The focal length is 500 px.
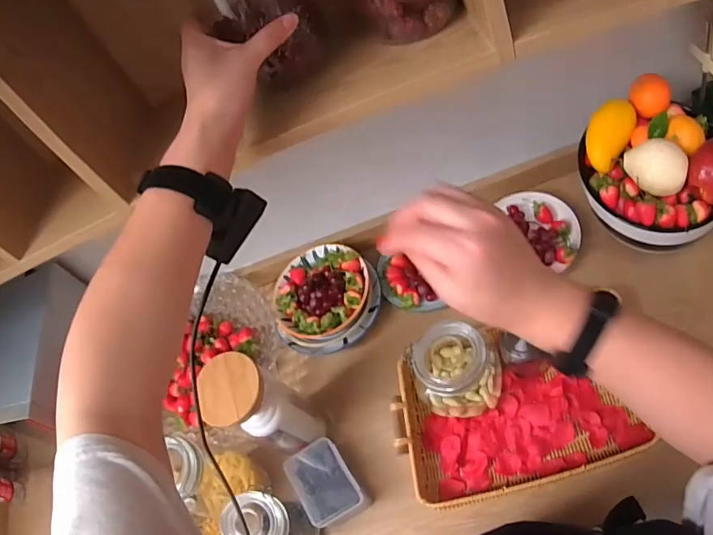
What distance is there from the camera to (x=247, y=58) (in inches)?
15.15

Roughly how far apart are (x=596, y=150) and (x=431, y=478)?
51.2cm

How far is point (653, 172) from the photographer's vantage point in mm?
537

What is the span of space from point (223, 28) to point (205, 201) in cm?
19.5

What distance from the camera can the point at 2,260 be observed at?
0.533m

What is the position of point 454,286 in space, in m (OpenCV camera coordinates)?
(0.070, 0.014, 0.357)

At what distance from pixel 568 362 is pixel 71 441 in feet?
1.187

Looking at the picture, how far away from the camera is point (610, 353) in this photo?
1.123ft

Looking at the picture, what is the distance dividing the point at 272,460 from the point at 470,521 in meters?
0.329

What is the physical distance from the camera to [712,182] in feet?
1.647

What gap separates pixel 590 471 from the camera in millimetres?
566

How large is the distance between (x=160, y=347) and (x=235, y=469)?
433 mm

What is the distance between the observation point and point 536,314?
356 mm

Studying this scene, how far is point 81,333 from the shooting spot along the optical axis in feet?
1.021

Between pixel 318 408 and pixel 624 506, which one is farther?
pixel 318 408

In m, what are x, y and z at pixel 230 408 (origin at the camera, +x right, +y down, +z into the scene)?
(-0.150, 0.172, 0.574)

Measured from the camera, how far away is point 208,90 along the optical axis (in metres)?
0.380

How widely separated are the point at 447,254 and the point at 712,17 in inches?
24.90

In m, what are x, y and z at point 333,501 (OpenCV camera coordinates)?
(-0.030, 0.342, 0.673)
